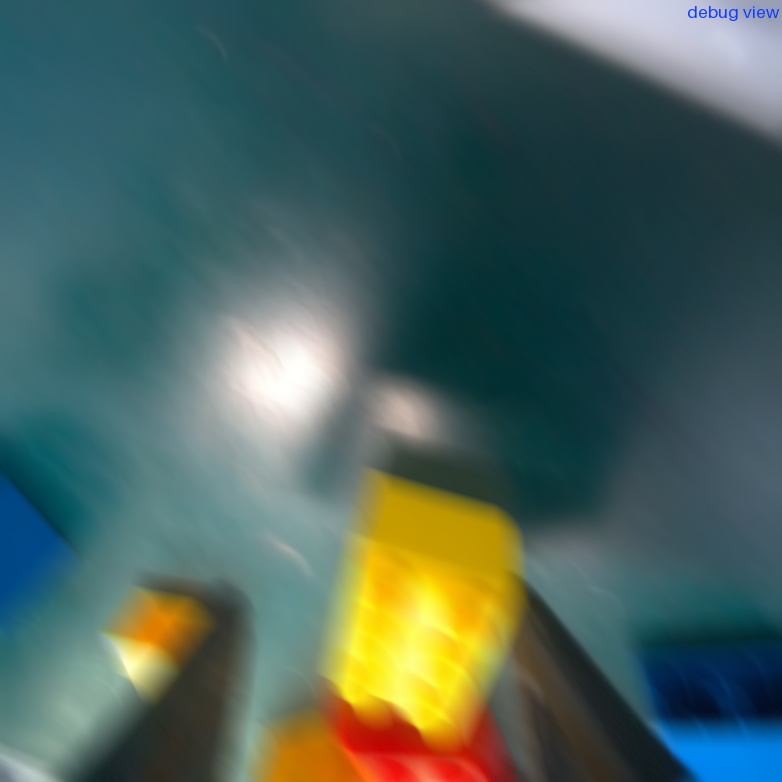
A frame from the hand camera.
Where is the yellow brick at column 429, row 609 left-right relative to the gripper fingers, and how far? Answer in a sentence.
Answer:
Laterally, the yellow brick at column 429, row 609 lies away from the gripper tips by 1.3 cm to the right.
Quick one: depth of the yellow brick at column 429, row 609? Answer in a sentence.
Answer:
The picture puts the yellow brick at column 429, row 609 at a depth of 8.7 cm.
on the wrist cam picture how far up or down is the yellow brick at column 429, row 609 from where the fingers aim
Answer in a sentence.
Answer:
In the gripper frame, the vertical correction needed to align with the yellow brick at column 429, row 609 is 1.1 cm up.
